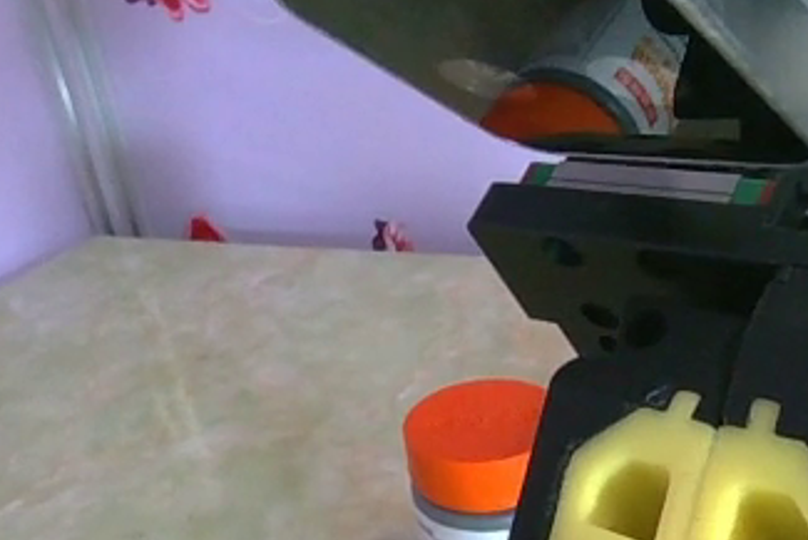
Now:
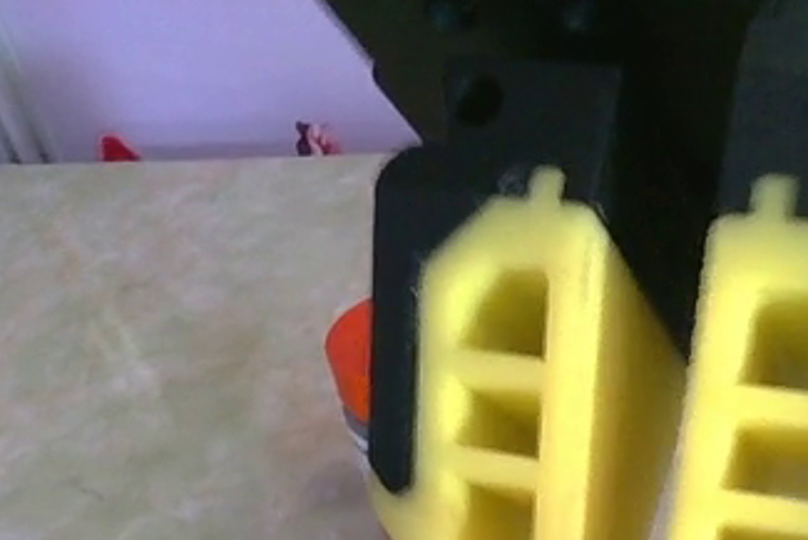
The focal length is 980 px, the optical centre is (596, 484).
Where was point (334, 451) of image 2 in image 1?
[387, 529]
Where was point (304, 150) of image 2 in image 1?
[379, 245]
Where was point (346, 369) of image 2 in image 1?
[422, 456]
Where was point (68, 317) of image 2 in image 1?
[145, 380]
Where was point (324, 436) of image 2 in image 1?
[379, 514]
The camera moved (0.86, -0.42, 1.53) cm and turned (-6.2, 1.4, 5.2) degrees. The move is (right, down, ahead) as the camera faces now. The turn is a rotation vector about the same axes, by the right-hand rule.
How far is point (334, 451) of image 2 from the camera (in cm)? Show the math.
Same point in image 1: (387, 529)
Lens distortion: small
With the camera's turn undone = (387, 529) rotated by (6.2, -1.4, -5.2) degrees = (362, 443)
Disparity in x = 362 - 334 = 28 px
Pixels from centre = 362 - 596 = -234 px
Depth = (focal length * move right - pixels from centre * move ahead) / disparity = (980 * 0.86 - (-234) * 1.53) / 28 = (842.8 - (-358.02)) / 28 = 1200.82 / 28 = 42.9 cm
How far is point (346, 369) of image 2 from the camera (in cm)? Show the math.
Same point in image 1: (422, 456)
Lens distortion: small
With the camera's turn undone = (422, 456) rotated by (6.2, -1.4, -5.2) degrees = (389, 366)
Disparity in x = 389 - 346 = 43 px
Pixels from centre = 389 - 596 = -207 px
Depth = (focal length * move right - pixels from centre * move ahead) / disparity = (980 * 0.86 - (-207) * 1.53) / 43 = (842.8 - (-316.71)) / 43 = 1159.51 / 43 = 27.0 cm
